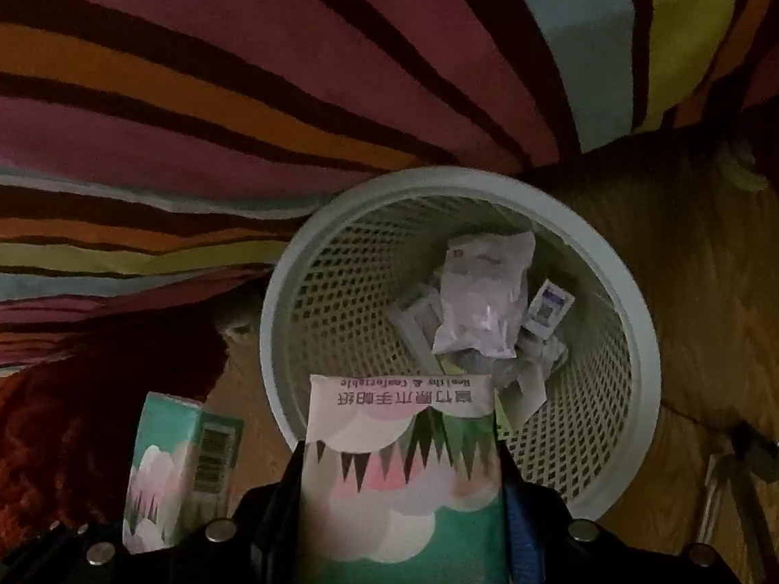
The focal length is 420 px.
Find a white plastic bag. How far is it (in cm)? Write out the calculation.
Position in the image: (482, 279)
Endpoints: (477, 350), (490, 234)
Span in pixels = sqrt((490 - 477)^2 + (350 - 234)^2) = 117 px
True span ≈ 10.7 cm
Distance = focal length * true span / span in pixels = 420 * 10.7 / 117 = 38.4 cm
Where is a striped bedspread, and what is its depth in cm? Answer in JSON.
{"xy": [105, 104], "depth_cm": 8.1}
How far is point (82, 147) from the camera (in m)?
0.093
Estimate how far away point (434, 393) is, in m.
0.115
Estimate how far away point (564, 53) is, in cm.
11.3
